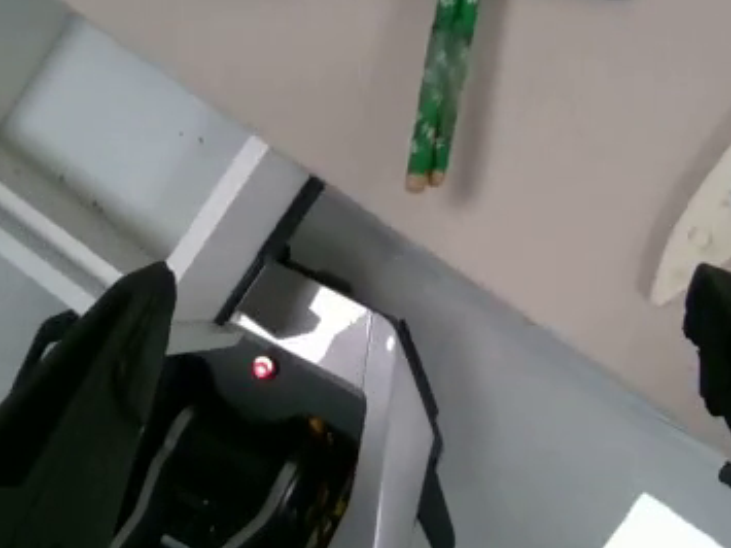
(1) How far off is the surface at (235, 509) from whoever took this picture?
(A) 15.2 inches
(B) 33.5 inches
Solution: (B) 33.5 inches
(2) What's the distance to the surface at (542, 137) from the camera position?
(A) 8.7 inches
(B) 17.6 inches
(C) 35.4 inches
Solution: (A) 8.7 inches
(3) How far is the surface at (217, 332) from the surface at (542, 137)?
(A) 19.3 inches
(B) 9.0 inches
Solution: (A) 19.3 inches
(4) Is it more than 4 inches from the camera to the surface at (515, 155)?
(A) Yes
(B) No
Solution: (A) Yes
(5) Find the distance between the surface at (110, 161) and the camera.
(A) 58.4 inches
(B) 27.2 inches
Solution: (B) 27.2 inches
